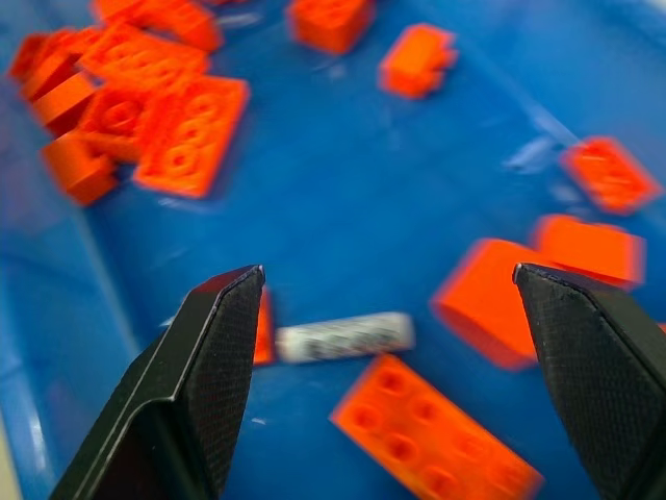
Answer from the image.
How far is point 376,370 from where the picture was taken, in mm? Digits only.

133

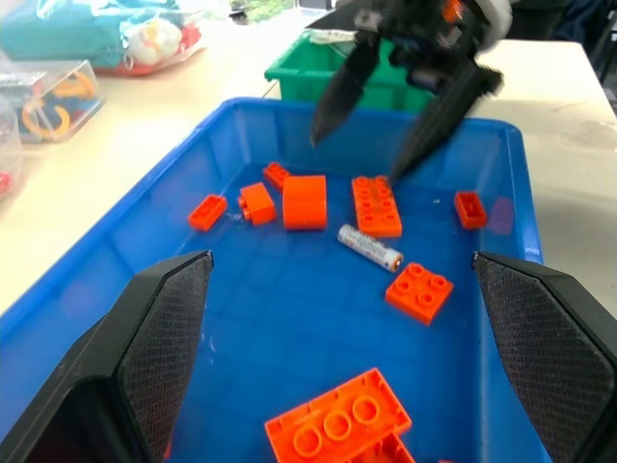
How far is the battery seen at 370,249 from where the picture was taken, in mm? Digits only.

249

